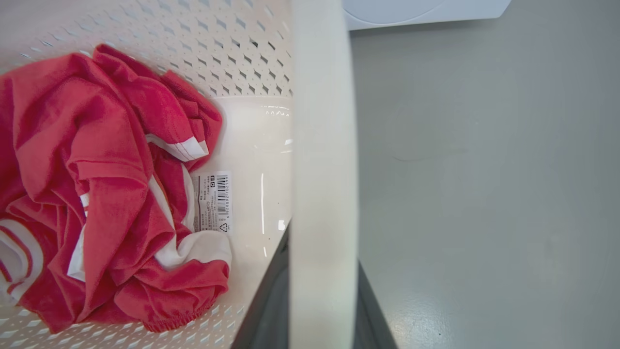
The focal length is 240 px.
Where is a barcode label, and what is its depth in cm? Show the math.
Pixel: (211, 183)
Endpoints: (195, 203), (231, 202)
Size in pixels = sqrt((231 - 195)^2 + (203 - 202)^2) = 36 px
Real size: about 3.1 cm
Distance from the camera = focal length * real size / size in pixels = 240 * 3.1 / 36 = 20.7 cm
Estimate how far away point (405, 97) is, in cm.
20.0
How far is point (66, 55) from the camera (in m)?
0.138
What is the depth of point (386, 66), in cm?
20.4
